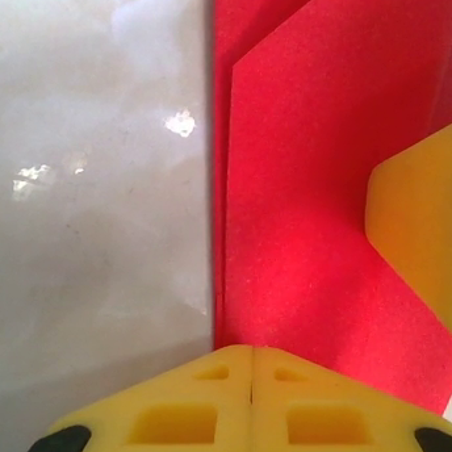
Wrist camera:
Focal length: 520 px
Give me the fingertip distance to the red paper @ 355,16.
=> Approximately 75 millimeters.
